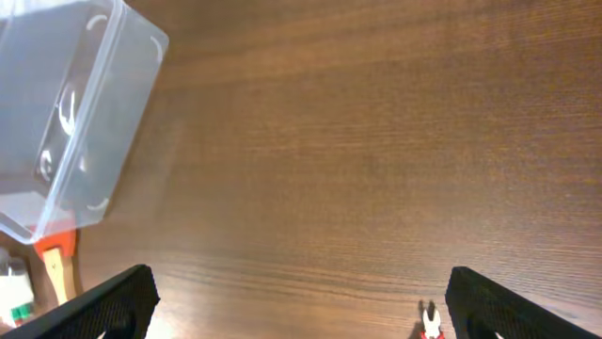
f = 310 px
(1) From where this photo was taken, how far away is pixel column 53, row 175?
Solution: Approx. 48.4cm.
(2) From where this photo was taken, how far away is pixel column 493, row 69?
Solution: Approx. 31.6cm.
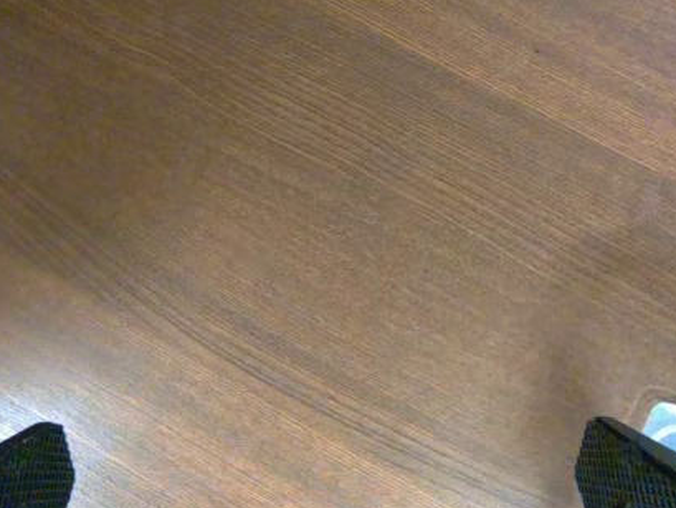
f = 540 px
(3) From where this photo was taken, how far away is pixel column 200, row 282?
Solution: Approx. 40.6cm.
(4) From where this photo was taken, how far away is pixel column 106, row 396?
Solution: Approx. 40.5cm.
